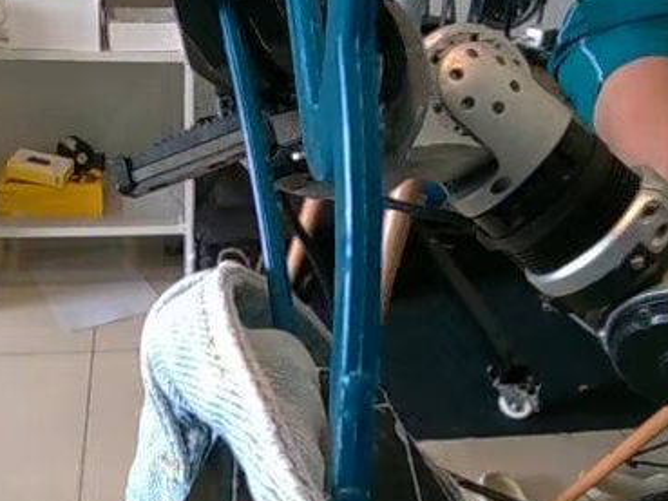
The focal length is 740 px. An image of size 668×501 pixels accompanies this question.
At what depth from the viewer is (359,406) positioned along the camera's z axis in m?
0.073

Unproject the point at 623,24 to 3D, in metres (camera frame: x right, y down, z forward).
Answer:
(0.371, -0.291, 1.012)

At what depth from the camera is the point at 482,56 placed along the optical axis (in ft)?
0.937

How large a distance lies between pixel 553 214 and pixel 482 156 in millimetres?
38

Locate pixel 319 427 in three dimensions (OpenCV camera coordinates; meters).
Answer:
(-0.002, 0.019, 0.079)

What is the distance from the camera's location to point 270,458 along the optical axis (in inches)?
2.69

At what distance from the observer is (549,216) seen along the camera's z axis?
30.4 centimetres

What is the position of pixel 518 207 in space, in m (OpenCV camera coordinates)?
(0.072, -0.017, 0.303)

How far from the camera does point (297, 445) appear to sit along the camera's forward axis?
0.072m

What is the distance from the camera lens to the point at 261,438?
0.070 meters

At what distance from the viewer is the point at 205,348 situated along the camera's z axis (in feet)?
0.264

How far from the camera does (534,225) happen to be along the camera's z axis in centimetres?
30.7

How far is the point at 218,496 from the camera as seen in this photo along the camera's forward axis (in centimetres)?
7.2
